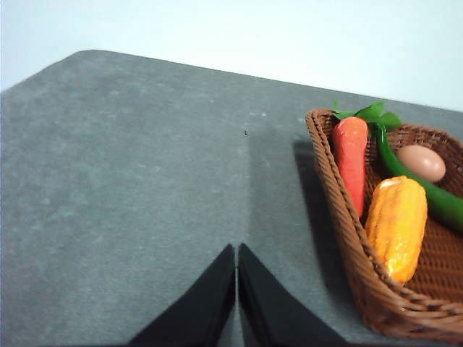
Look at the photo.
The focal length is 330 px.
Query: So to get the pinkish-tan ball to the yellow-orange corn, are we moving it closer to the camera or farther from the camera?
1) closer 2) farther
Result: 1) closer
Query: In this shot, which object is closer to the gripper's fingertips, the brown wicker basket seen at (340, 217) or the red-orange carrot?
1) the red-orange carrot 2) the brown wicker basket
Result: 2) the brown wicker basket
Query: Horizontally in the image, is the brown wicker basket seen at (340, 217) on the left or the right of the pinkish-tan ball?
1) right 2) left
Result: 2) left
